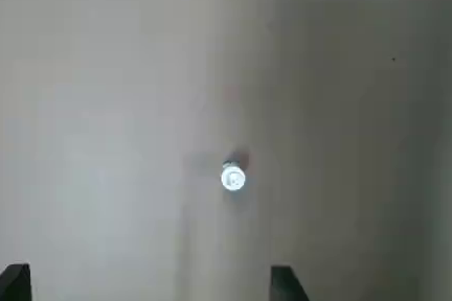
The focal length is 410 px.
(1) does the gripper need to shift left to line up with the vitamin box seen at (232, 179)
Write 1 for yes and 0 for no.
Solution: 0
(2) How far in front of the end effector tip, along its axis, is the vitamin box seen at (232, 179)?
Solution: ~40.7 cm
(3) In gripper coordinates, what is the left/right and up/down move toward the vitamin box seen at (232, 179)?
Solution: right: 8.2 cm, then down: 5.5 cm
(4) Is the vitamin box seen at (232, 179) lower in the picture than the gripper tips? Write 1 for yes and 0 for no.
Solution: 0
